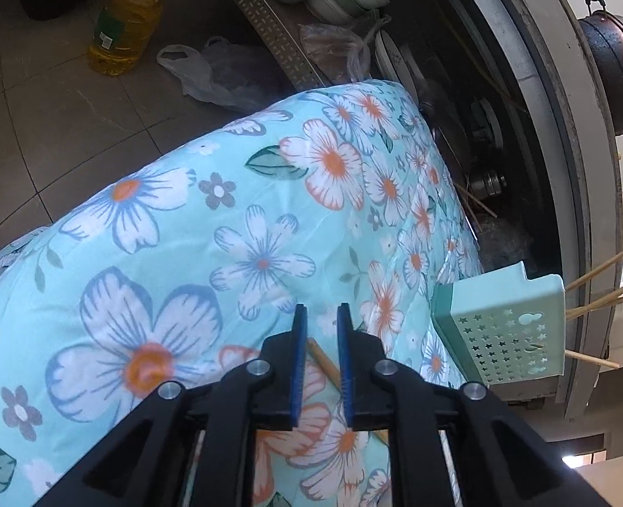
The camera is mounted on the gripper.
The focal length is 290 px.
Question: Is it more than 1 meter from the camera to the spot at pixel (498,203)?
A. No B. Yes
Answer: A

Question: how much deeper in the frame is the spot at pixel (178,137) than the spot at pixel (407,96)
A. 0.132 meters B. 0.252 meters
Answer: B

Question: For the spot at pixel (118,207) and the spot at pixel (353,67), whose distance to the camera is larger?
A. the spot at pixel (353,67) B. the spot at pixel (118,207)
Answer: A

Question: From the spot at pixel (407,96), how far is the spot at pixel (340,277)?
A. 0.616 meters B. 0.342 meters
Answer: B

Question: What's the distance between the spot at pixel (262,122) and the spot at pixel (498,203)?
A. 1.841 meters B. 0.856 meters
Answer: B

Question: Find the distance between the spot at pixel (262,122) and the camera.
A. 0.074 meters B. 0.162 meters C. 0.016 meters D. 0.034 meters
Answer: B

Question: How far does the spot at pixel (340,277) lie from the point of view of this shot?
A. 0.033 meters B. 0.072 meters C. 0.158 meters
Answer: C

